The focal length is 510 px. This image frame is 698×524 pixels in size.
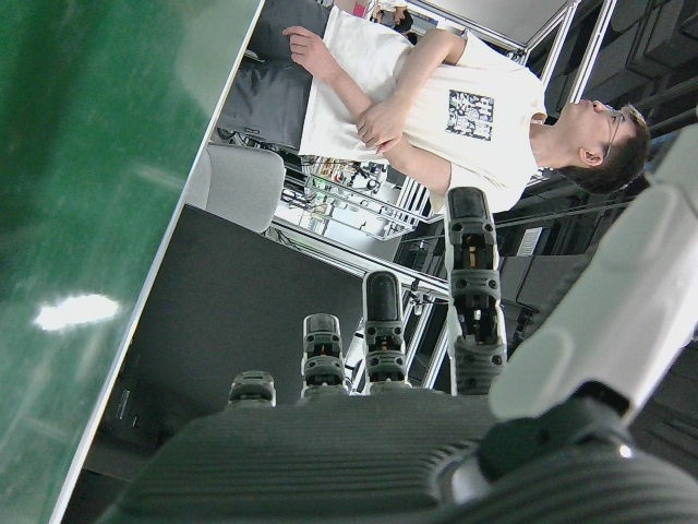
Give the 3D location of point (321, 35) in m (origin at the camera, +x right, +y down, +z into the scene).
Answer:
(-0.076, -0.598, 1.313)

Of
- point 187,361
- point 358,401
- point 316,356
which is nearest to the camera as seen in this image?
point 358,401

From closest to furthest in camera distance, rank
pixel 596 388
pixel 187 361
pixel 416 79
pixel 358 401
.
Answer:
pixel 596 388
pixel 358 401
pixel 187 361
pixel 416 79

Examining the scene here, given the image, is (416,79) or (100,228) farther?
(416,79)

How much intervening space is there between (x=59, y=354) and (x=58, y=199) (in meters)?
0.060

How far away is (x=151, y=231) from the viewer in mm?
195

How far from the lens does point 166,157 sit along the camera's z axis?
7.00 inches

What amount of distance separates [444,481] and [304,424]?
2.6 centimetres

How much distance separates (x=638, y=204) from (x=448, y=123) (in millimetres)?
1262

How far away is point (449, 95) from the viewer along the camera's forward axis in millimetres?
1265

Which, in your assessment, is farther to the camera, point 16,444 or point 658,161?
point 16,444

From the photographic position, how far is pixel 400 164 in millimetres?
1303

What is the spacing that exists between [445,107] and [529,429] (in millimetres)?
1285

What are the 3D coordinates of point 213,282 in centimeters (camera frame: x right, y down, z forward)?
(-15.4, 1.8, 56.8)

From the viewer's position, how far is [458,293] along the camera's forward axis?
18.1 cm

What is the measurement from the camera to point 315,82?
1.249m

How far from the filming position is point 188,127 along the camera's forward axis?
0.613ft

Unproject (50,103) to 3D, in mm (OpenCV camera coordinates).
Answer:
(-59, -32, 99)

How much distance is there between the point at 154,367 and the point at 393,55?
1.002 m

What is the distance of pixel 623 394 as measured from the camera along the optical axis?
6.8 centimetres

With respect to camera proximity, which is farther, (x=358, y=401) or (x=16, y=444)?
(x=16, y=444)

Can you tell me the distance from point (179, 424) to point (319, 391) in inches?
17.60

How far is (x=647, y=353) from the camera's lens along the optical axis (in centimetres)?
6.8
